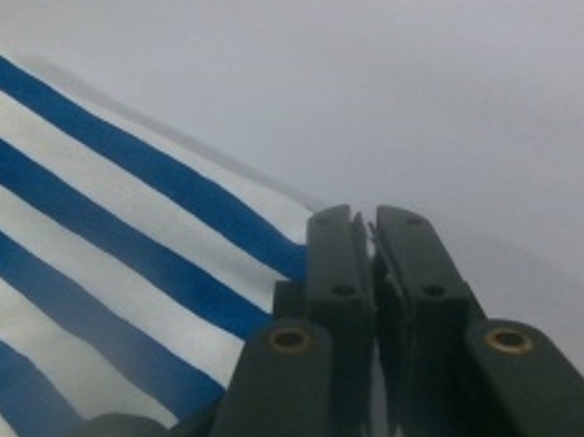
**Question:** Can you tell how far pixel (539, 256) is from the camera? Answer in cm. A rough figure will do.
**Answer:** 12

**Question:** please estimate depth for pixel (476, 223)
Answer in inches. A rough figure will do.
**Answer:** 5

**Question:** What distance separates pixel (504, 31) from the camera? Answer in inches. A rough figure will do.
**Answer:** 6

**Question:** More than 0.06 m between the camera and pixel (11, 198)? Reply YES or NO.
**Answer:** YES.

